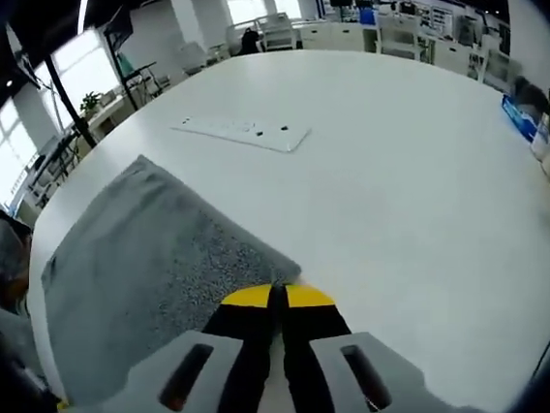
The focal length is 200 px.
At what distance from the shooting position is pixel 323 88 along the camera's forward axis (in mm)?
331

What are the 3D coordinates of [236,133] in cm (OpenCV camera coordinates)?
(-5.5, -10.6, 28.1)

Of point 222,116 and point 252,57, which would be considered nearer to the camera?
point 222,116

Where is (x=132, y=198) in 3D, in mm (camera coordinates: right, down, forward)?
(-178, -7, 211)

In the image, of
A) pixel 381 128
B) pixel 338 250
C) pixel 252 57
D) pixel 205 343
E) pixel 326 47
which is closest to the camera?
pixel 205 343

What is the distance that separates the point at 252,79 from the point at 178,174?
1.165ft

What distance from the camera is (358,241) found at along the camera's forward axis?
147 mm

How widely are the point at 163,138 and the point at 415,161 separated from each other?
0.417 m

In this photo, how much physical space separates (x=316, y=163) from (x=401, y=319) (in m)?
0.166

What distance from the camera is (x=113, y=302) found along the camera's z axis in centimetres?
11.9

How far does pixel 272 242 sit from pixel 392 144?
0.574 feet

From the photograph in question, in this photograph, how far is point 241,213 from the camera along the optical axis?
187mm

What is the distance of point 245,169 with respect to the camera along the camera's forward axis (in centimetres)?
22.6

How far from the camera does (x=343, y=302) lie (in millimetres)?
122

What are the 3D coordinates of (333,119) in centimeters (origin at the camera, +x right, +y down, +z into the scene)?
(8.1, -11.8, 25.6)

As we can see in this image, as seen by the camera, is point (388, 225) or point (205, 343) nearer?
point (205, 343)

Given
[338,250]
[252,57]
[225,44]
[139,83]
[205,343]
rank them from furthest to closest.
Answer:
[225,44]
[139,83]
[252,57]
[338,250]
[205,343]

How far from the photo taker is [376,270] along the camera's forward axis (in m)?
0.129

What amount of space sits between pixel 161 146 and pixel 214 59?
11.093 feet

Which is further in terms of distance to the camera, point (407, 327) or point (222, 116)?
point (222, 116)

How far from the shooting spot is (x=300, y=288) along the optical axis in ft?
0.349

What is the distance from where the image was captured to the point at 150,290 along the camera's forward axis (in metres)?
0.130

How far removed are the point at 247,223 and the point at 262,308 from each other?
0.326 ft
